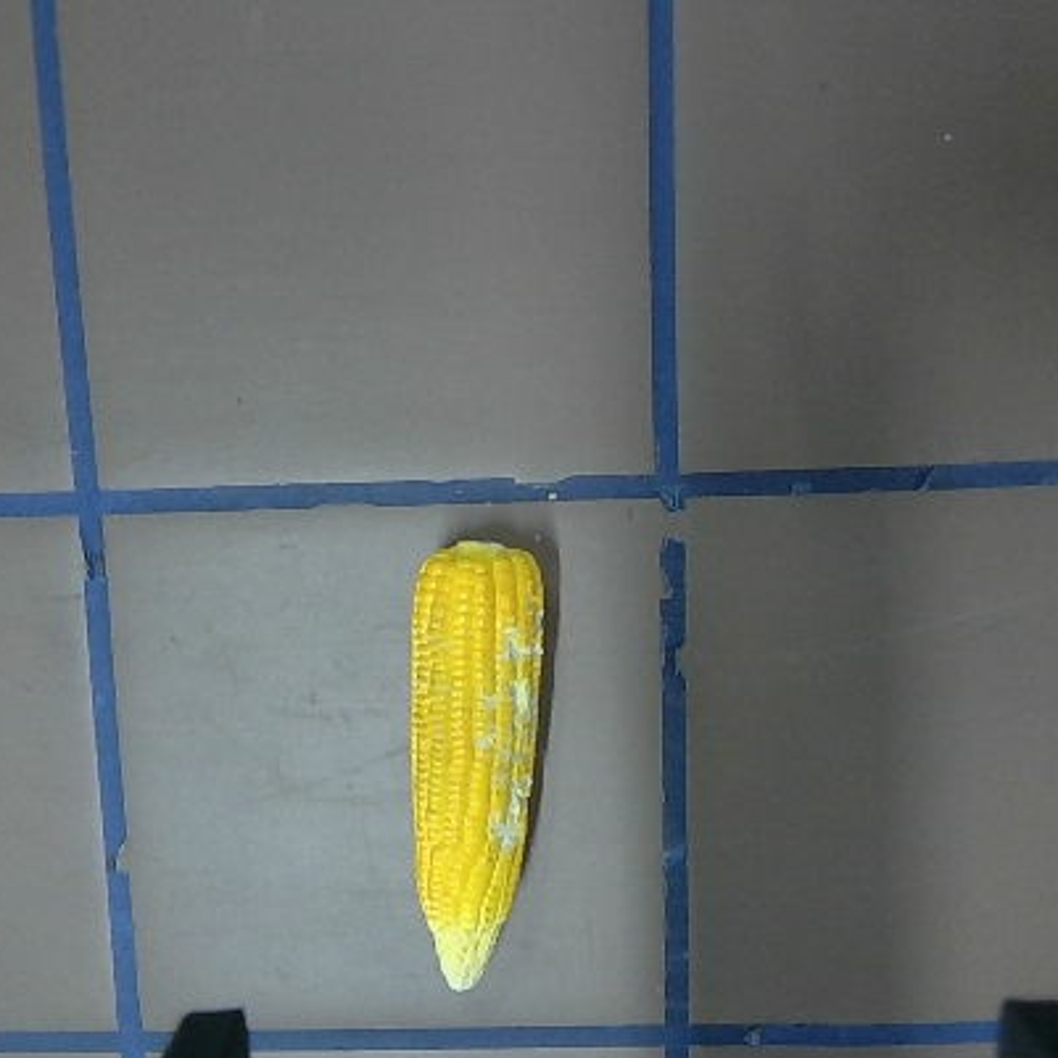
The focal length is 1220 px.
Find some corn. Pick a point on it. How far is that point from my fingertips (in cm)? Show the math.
Where the fingertips would meet: at (613, 1033), depth ≈ 16.0 cm
Corn: at (478, 589), depth ≈ 46.0 cm
Forward = object depth − fingertip depth = 46.0 − 16.0 = 30.0 cm
Right of the fingertips ≈ -2.9 cm
Down from the fingertips ≈ -5.8 cm
Distance = √(forward² + right² + down²) = √(30.0² + (-2.9)² + (-5.8)²) = 30.7 cm
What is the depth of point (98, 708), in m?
0.515
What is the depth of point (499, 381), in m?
0.487
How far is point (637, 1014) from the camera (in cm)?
52.9
